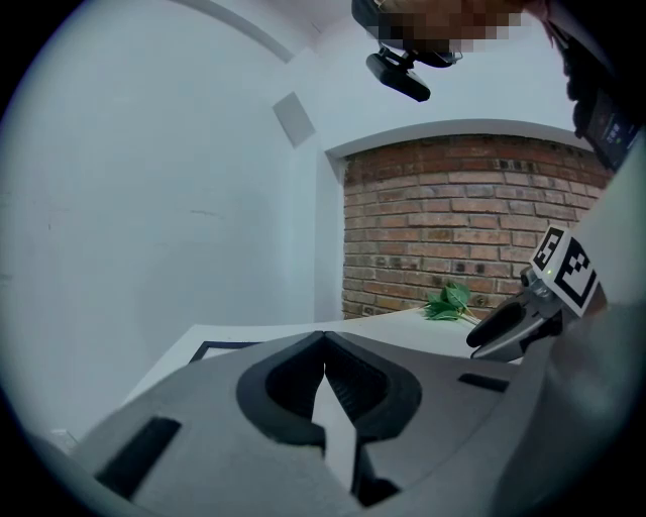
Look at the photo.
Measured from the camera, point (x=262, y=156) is 53.1 centimetres away.
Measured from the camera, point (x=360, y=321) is 39.6 centimetres away.
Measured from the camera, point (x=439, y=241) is 49.7 centimetres away.
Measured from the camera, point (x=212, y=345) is 23.7 centimetres away.
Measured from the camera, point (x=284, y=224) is 64.2 centimetres away.
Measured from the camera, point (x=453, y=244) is 46.6 centimetres away.
